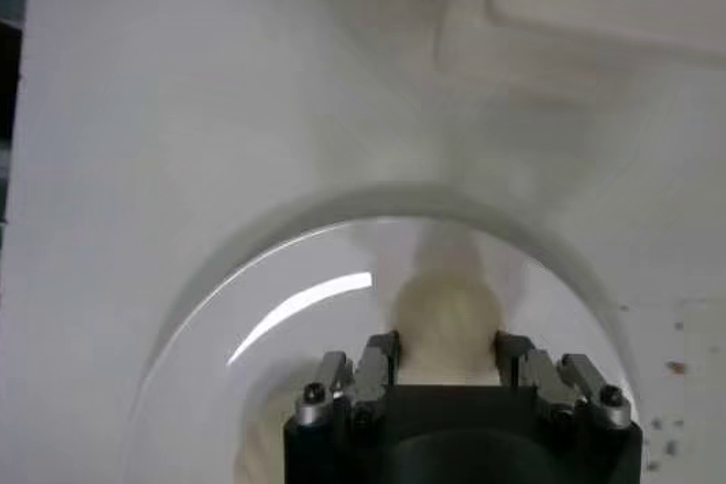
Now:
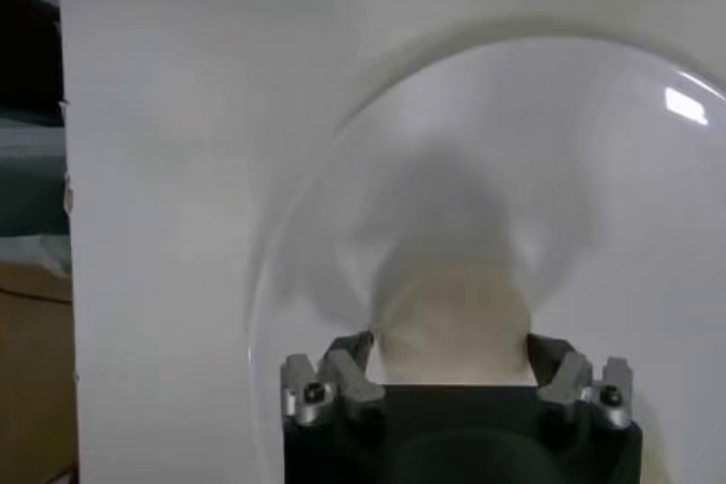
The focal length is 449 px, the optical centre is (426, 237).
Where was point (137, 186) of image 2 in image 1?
[63, 285]
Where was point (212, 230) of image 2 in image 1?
[119, 326]
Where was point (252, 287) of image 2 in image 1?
[145, 375]
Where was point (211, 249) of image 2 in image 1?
[116, 341]
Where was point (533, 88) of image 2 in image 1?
[386, 248]
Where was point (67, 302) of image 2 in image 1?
hidden
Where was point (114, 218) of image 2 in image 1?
[40, 308]
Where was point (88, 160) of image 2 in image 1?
[26, 260]
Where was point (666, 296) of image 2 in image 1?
hidden
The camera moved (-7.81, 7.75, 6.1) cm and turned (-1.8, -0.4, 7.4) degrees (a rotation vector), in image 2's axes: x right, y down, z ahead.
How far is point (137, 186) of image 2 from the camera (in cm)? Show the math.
In image 1: (63, 285)
Lens distortion: small
Without the rotation = (63, 285) rotated by (1.8, 0.4, -7.4) degrees = (78, 316)
Parallax in y = 316 - 186 = 130 px
Pixels from centre = 316 - 237 = 79 px
Depth = (focal length × move down - pixels from centre × move ahead) / parallax = (449 × 7.75 - 79 × 6.1) / 130 = (3479.75 - 481.9) / 130 = 2997.85 / 130 = 23.1 cm
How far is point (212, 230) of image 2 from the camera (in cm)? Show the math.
In image 1: (119, 326)
Lens distortion: small
Without the rotation = (119, 326) rotated by (1.8, 0.4, -7.4) degrees = (139, 349)
Parallax in y = 349 - 230 = 119 px
Pixels from centre = 349 - 237 = 112 px
Depth = (focal length × move down - pixels from centre × move ahead) / parallax = (449 × 7.75 - 112 × 6.1) / 119 = (3479.75 - 683.2) / 119 = 2796.55 / 119 = 23.5 cm
